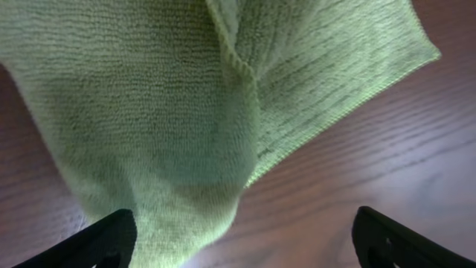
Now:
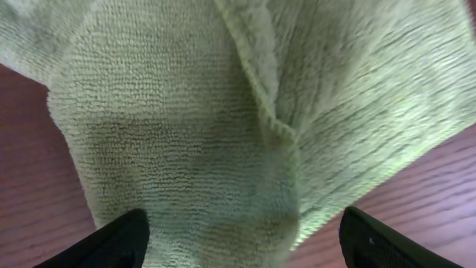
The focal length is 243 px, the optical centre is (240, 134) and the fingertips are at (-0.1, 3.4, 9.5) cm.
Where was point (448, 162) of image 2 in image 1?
[379, 113]
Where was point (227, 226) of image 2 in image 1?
[192, 162]
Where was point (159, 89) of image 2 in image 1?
[117, 26]
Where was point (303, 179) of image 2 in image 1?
[257, 124]
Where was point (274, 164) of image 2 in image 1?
[234, 102]
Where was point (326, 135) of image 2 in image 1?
[280, 85]
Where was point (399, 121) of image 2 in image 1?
[343, 75]
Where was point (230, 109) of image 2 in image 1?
[191, 49]
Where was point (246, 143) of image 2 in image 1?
[207, 83]
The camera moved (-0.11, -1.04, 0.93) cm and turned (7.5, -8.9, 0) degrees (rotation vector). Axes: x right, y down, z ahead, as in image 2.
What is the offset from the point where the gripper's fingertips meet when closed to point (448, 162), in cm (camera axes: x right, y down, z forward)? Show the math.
Same point in image 1: (379, 113)
Lens distortion: small
Without the rotation = (379, 113) rotated by (-7.5, 8.9, 0) degrees = (434, 144)
Parallax in y = 144 - 162 = -18 px
Pixels from centre = 144 - 134 = 10 px
Depth = (focal length * move down - pixels from centre * move ahead) / parallax = (243 * (-1.04) - 10 * 0.93) / (-18) = (-252.72 - 9.3) / (-18) = -262.02 / (-18) = 14.6 cm
Right of the camera ≈ 12.8 cm
Down from the camera ≈ 1.7 cm
From the fingertips = (right, down, depth) - fingertips = (12.8, 1.7, 14.6) - (-0.1, 3.4, 9.5) = (12.9, -1.7, 5.1) cm
If I closed now, would that point be between the fingertips? no
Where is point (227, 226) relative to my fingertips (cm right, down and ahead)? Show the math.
Same point in image 1: (192, 162)
Lens distortion: small
Without the rotation = (192, 162) rotated by (-7.5, 8.9, 0) degrees = (230, 194)
Parallax in y = 194 - 226 = -32 px
Pixels from centre = 194 - 134 = 60 px
Depth = (focal length * move down - pixels from centre * move ahead) / parallax = (243 * (-1.04) - 60 * 0.93) / (-32) = (-252.72 - 55.8) / (-32) = -308.52 / (-32) = 9.6 cm
Right of the camera = (x - centre x) * depth / focal length = (227 - 240) * 9.6 / 243 = -0.5 cm
Down from the camera = (y - centre y) * depth / focal length = (226 - 134) * 9.6 / 243 = 3.6 cm
From the fingertips = (right, down, depth) - fingertips = (-0.5, 3.6, 9.6) - (-0.1, 3.4, 9.5) = (-0.4, 0.2, 0.1) cm
If I closed now, would that point be between the fingertips? yes
